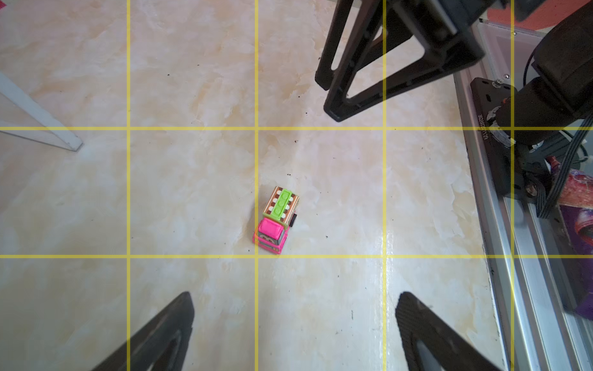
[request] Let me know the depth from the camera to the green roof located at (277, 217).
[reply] Around 7.5 inches.
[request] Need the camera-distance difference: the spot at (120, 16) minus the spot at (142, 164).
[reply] 4.0 inches, approximately.
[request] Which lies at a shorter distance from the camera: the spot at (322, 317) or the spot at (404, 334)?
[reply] The nearer one is the spot at (404, 334).
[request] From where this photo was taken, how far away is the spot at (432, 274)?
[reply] Roughly 8.5 inches.
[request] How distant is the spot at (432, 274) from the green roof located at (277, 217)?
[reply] About 6.4 inches, straight-line.
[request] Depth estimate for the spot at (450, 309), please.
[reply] Looks like 8.1 inches.
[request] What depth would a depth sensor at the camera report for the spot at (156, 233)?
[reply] Maybe 8.1 inches.
